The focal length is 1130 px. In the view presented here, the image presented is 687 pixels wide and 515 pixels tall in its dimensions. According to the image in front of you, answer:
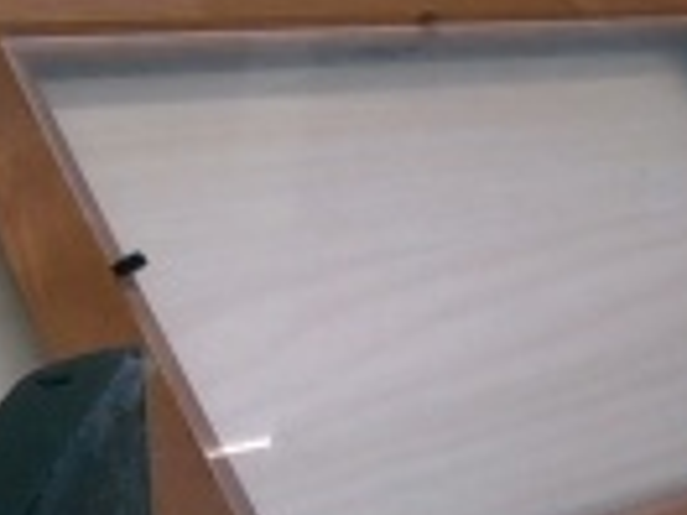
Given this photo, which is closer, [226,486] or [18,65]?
[226,486]

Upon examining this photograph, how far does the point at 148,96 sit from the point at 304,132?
4.0 centimetres

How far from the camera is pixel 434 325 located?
26.9cm

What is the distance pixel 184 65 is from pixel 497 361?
0.107 metres

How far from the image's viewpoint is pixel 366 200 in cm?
28.7

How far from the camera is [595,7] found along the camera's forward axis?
1.139 feet

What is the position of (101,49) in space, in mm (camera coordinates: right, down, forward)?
(-56, -48, 272)

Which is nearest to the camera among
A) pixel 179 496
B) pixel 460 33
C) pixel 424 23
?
pixel 179 496

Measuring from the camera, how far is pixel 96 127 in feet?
0.888

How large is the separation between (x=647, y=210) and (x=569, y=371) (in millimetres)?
71

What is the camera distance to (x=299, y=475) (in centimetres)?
23.0

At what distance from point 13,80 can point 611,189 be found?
16.7cm

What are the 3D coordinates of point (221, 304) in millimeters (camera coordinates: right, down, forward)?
(-27, 11, 251)

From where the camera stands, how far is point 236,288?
0.255 meters

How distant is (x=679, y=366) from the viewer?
0.946 ft

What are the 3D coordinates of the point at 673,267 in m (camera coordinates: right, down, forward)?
(0.091, 0.003, 0.312)

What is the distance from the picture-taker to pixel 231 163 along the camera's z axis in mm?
278

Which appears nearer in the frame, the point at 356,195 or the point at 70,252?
the point at 70,252

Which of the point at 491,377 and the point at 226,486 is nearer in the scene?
the point at 226,486

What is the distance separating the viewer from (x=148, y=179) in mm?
266

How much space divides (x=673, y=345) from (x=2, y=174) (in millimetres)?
172

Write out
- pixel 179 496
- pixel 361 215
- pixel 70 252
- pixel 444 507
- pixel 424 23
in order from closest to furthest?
1. pixel 179 496
2. pixel 70 252
3. pixel 444 507
4. pixel 361 215
5. pixel 424 23

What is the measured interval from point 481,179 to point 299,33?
0.200 ft
